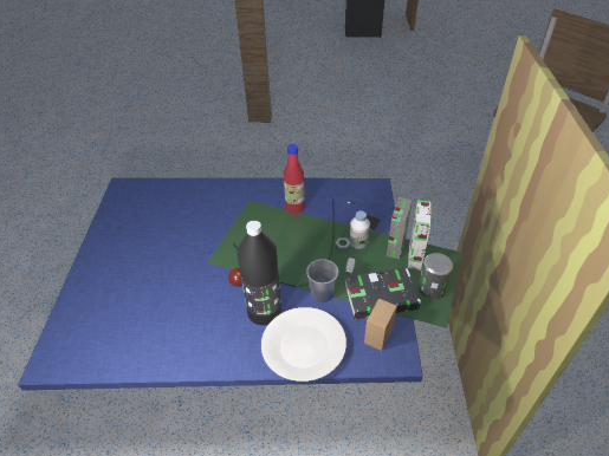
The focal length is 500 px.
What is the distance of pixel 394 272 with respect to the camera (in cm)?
133.4

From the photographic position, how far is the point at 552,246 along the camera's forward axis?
3.706 ft

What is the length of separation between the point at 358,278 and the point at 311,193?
406mm

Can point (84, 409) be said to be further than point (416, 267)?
Yes

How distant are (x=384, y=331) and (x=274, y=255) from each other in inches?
12.15

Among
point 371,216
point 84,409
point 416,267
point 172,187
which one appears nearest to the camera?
point 416,267

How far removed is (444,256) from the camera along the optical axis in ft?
4.156

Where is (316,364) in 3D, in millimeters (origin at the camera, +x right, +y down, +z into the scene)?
(29, 323, 1181)

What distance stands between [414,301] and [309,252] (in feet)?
1.121

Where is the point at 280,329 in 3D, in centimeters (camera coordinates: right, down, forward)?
(-5.8, 25.1, 124.6)

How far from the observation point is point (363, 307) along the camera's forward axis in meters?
1.255

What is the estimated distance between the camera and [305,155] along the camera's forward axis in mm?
2915

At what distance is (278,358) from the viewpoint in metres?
1.190

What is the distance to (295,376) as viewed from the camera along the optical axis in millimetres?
1146

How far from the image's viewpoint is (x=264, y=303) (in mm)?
1202

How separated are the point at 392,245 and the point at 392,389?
752 mm

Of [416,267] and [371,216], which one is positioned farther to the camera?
[371,216]
